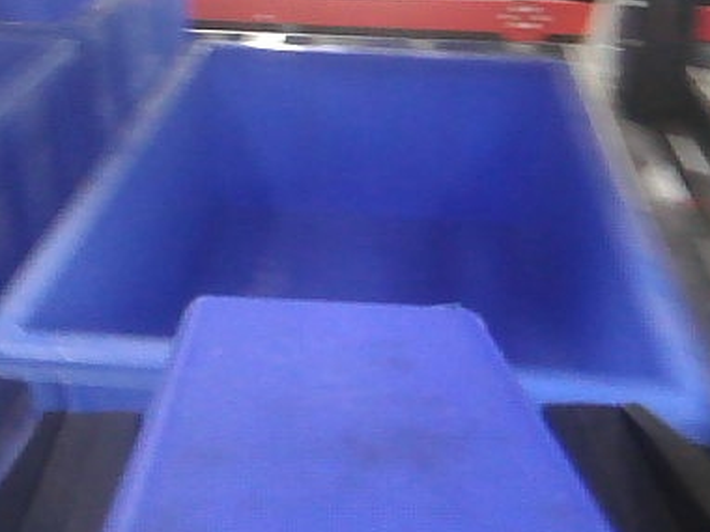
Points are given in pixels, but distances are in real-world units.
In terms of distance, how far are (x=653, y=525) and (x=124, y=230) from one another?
559 mm

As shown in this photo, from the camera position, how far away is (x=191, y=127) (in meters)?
0.81

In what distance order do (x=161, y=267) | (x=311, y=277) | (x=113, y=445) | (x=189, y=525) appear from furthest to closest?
(x=311, y=277)
(x=161, y=267)
(x=113, y=445)
(x=189, y=525)

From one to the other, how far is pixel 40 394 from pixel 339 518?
0.42 metres

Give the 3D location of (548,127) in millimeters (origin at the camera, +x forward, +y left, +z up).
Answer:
(808, -170, 122)

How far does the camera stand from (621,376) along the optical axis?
53.9cm

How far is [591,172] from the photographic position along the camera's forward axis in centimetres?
69.3

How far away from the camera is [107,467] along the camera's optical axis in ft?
0.32

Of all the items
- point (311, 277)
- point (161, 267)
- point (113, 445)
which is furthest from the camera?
point (311, 277)

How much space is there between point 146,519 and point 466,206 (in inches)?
30.17

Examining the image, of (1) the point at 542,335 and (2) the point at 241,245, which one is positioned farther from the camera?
(2) the point at 241,245

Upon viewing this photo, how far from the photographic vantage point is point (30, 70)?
79.3 centimetres

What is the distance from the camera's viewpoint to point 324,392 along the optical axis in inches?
3.79

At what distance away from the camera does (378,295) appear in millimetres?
819

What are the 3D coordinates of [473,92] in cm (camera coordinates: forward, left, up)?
(85.1, -11.0, 16.2)

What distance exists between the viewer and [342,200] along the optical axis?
2.845ft

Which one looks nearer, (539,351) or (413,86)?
(539,351)

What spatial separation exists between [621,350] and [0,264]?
479 millimetres

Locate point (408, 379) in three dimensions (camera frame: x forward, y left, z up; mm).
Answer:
(101, -6, -12)

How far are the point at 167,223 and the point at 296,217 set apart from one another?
0.596ft

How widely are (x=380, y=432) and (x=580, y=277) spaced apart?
60.4cm

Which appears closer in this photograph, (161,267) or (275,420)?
(275,420)

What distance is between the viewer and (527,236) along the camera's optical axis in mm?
801
